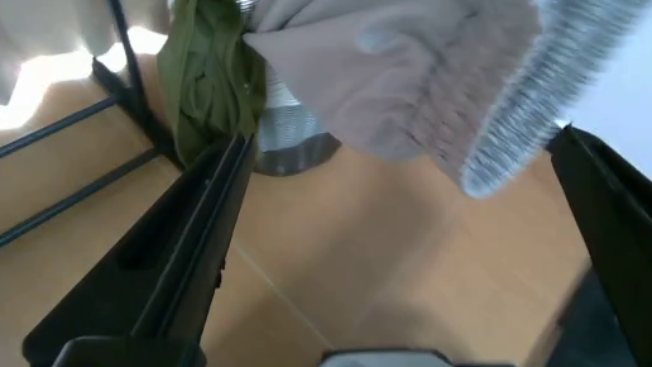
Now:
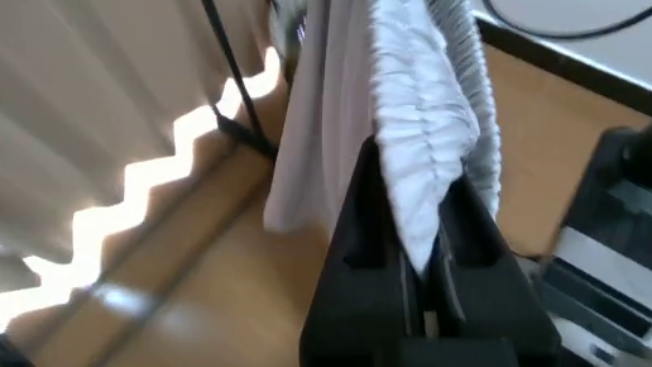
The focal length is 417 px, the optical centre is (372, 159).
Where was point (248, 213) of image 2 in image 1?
[91, 202]
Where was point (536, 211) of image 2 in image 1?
[468, 284]
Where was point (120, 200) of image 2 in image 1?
out of view
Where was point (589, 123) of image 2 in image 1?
[544, 192]
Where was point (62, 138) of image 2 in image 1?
out of view
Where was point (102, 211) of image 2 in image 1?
out of view
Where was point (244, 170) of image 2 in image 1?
[107, 142]
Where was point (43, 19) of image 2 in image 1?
out of view
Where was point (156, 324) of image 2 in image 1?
out of view
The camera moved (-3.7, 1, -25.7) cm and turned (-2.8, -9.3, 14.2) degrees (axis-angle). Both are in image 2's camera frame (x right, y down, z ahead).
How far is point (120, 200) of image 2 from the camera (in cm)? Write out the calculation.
In image 1: out of view, so can't triangulate
Depth ≈ 111.8 cm
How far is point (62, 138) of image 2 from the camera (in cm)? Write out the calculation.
In image 1: out of view, so can't triangulate
Depth ≈ 91.4 cm
